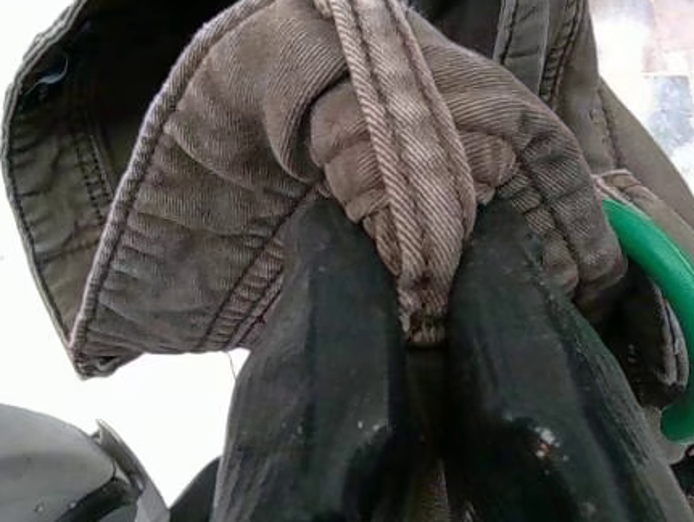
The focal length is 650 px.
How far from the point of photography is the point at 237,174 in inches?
3.87

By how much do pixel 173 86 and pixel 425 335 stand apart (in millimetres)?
49

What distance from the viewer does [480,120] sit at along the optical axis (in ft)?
0.254

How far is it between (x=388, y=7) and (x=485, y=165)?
23 mm

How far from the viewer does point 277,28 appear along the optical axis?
80 mm

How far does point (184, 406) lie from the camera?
2.651 feet

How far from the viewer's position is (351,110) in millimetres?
73

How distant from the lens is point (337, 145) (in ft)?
0.239

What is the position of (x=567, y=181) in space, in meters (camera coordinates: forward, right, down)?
(0.086, 0.030, -0.011)

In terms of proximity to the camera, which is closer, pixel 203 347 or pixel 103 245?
pixel 103 245

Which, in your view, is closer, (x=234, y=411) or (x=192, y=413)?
(x=234, y=411)

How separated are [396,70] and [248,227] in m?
0.045

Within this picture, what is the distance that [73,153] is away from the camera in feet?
0.600

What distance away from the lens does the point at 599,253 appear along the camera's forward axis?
8.9 cm

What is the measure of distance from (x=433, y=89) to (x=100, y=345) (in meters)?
0.092

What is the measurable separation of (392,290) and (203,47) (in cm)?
4.2

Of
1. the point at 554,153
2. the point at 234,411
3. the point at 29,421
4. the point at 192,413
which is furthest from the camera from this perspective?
the point at 192,413

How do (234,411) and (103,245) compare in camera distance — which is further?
(103,245)

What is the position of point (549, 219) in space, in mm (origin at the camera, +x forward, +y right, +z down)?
(87, 28, -6)

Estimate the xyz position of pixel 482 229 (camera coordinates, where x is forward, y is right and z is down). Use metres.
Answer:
(0.072, 0.015, -0.004)

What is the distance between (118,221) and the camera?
10.8 cm

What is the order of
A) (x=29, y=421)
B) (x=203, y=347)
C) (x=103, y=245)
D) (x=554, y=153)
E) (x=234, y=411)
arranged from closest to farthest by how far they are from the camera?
(x=234, y=411)
(x=554, y=153)
(x=103, y=245)
(x=203, y=347)
(x=29, y=421)

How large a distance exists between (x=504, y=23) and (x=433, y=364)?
0.070 m
